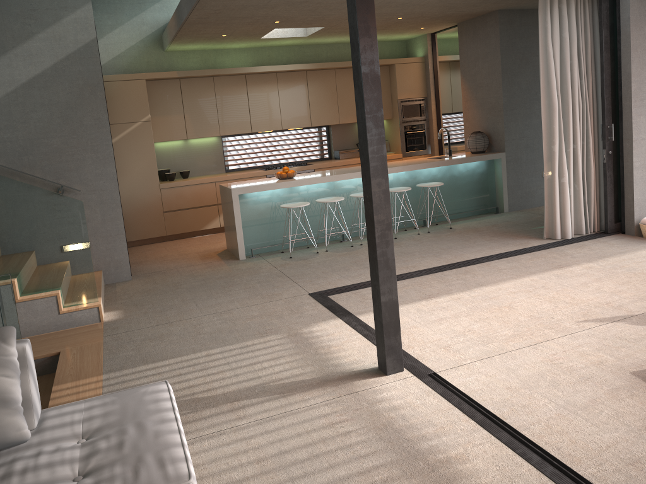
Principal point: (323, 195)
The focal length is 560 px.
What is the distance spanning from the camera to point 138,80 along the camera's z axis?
8249 millimetres

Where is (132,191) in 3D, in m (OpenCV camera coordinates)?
(-2.85, -0.05, 8.36)

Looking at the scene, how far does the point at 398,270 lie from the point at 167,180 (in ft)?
15.3

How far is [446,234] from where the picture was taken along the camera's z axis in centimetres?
726

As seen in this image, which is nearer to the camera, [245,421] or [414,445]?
[414,445]

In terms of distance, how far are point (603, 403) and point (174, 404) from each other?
224cm

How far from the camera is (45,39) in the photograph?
19.6 feet

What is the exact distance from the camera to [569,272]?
208 inches

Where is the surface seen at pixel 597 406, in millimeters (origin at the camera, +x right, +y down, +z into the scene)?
(1467, 1127, 2976)

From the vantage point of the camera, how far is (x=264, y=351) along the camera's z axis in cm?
408

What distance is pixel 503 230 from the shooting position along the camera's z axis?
7.20 metres

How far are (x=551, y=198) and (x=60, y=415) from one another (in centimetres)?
554

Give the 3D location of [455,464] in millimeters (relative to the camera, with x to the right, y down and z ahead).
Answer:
(613, 1243, 2575)

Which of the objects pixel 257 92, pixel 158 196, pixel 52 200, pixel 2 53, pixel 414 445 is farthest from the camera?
pixel 257 92

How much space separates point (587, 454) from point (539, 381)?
0.72 meters

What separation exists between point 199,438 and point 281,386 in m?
0.66

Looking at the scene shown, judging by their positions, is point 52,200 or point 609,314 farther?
point 52,200

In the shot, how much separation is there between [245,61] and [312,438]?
752cm

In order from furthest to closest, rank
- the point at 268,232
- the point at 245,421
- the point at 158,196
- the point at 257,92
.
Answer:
the point at 257,92, the point at 158,196, the point at 268,232, the point at 245,421

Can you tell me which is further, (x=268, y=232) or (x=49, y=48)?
(x=268, y=232)

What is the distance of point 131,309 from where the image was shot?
5367 mm

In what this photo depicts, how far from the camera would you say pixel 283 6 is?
636 cm

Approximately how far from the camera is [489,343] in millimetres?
3880
